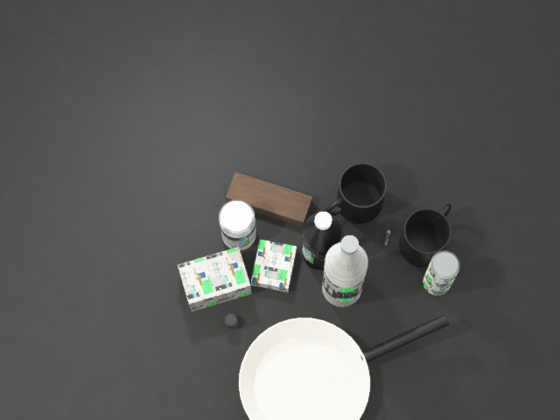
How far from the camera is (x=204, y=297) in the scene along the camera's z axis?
7.233 ft

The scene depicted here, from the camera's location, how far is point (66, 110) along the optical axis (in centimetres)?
239.1

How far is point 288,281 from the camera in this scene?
7.386ft

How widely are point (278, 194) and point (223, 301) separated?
23.2cm

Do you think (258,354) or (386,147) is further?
(386,147)

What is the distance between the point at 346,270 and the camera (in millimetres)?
2062

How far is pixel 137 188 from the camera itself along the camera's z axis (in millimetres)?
2340

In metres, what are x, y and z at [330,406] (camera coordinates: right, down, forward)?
(0.093, 0.363, 2.203)

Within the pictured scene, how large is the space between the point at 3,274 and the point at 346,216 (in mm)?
667

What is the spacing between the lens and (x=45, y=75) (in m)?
2.414

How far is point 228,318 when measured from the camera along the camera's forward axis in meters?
2.225

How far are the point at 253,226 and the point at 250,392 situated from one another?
1.007ft

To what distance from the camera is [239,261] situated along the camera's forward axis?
7.302 ft

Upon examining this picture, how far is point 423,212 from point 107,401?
0.688 metres

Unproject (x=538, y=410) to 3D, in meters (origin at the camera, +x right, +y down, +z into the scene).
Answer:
(0.478, 0.371, 2.203)
